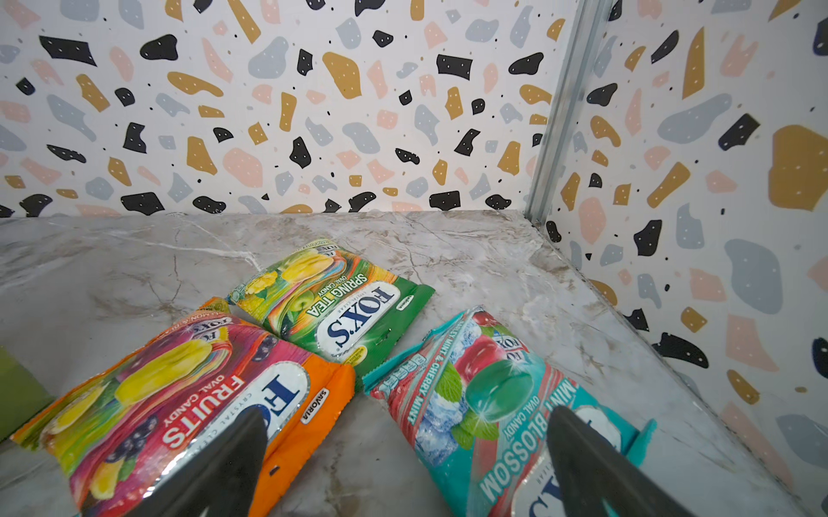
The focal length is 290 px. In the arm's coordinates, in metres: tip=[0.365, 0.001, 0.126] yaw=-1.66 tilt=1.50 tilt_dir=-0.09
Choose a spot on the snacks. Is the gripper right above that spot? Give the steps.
Snacks: at (188, 393)
Spot straight below the gripper: below the image
Error right in the image ≈ -0.133 m
Error up in the image ≈ 0.055 m
Image right, in the arm's axes = (cos(yaw), sin(yaw)) = (cos(-1.66), sin(-1.66)) = (-0.089, -0.996)
Image up, in the arm's axes = (-sin(yaw), cos(yaw)) = (0.996, -0.089)
Move = error right × image right + error up × image up = -0.133 × (-0.089, -0.996) + 0.055 × (0.996, -0.089) = (0.067, 0.128) m
Target = tip + move = (0.365, 0.001) + (0.067, 0.128) = (0.432, 0.129) m
Distance to move = √(0.067² + 0.128²) = 0.144 m
Lined up (within 0.02 m)? 0.144 ≥ 0.02, so no
